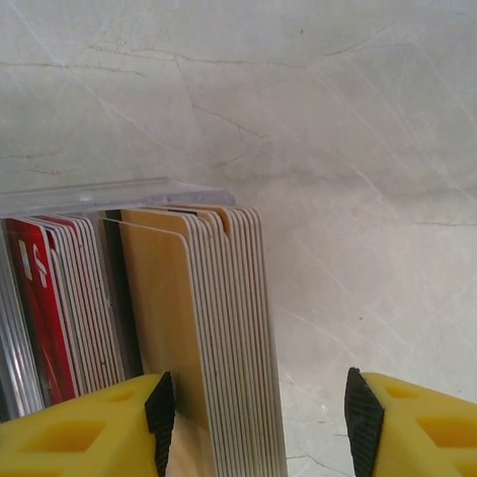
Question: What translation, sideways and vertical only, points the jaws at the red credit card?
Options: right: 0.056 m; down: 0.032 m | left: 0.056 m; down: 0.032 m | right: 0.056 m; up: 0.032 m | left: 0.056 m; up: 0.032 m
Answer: left: 0.056 m; up: 0.032 m

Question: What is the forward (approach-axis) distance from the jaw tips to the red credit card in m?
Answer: 0.018 m

